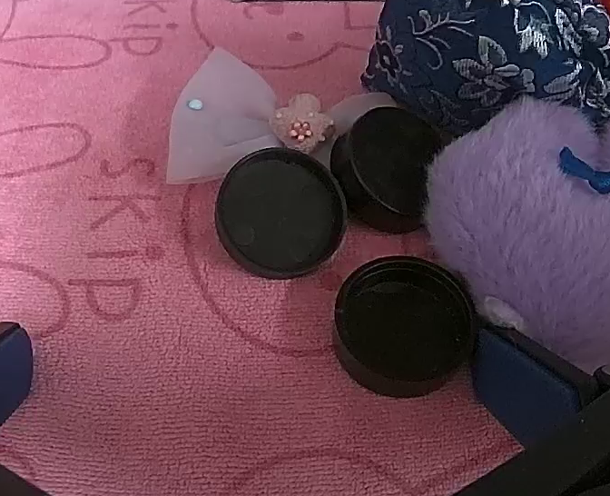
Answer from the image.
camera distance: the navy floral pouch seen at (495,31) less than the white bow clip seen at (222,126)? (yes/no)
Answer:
Yes.
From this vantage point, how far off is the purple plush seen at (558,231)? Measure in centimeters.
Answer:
I'd say 14.9 cm.
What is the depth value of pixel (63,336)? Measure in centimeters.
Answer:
Depth: 15.9 cm.
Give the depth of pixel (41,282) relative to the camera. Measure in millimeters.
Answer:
It's 168 mm away.
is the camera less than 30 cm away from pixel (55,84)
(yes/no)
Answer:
Yes.
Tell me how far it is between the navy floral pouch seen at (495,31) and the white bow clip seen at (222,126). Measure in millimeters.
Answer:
approx 79 mm
